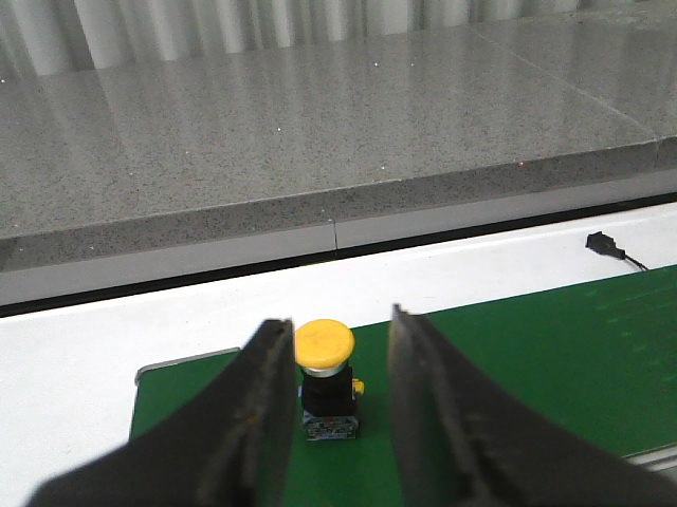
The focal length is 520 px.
farther one between the spot at pixel (577, 249) and the spot at pixel (76, 445): the spot at pixel (577, 249)
the spot at pixel (597, 296) z-depth: 420 millimeters
the spot at pixel (405, 419) range from camera: 104 millimeters
nearer the camera, the spot at pixel (590, 100) or the spot at pixel (3, 340): the spot at pixel (3, 340)
depth of the spot at pixel (372, 298): 547 millimeters
